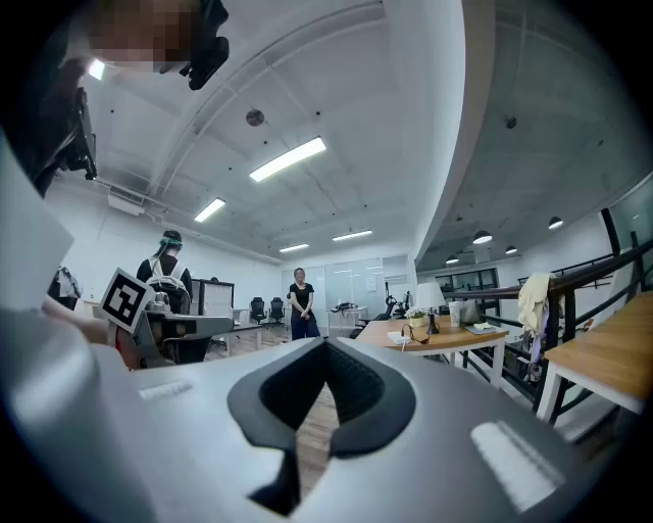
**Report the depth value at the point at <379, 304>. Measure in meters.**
4.793

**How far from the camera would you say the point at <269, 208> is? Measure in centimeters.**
431.5

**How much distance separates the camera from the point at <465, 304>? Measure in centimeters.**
92.7

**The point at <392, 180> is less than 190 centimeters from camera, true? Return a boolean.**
false

